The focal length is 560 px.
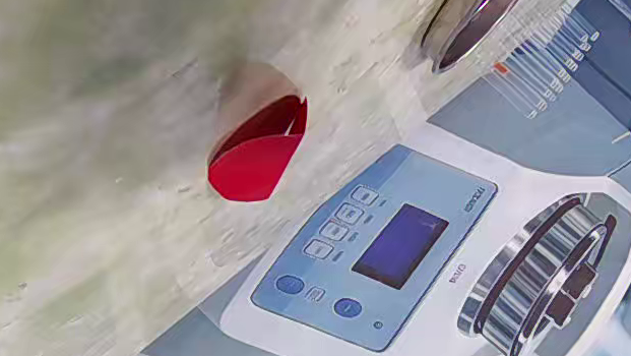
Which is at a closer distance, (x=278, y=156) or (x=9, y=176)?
(x=9, y=176)

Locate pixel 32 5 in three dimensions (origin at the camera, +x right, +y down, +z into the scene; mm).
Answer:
(-63, -38, 138)

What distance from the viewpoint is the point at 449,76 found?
645 mm

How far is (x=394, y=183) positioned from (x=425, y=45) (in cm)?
33.8

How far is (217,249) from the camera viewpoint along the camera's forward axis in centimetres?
44.1

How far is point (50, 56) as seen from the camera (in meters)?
0.154

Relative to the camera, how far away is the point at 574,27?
1.073 metres

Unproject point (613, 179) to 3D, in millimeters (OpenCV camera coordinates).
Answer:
(488, 1, 871)

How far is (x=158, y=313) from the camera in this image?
45.4cm

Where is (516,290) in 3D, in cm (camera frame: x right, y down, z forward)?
(26.4, 14.7, 69.4)

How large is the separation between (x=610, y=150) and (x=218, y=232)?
0.764 meters

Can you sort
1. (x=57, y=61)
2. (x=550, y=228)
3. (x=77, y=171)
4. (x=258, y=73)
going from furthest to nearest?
(x=550, y=228)
(x=258, y=73)
(x=77, y=171)
(x=57, y=61)

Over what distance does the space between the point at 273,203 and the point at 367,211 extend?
256 millimetres

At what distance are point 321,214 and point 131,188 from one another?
452mm

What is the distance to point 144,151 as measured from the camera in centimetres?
23.0

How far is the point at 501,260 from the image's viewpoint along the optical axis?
714mm

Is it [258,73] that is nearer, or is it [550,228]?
[258,73]

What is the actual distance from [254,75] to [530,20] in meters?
0.694

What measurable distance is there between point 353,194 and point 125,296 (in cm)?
39.9

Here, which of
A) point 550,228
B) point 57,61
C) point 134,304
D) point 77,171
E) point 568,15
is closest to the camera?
point 57,61

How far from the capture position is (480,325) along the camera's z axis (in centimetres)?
65.0

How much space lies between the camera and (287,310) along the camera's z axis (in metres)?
0.606

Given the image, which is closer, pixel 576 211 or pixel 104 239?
pixel 104 239
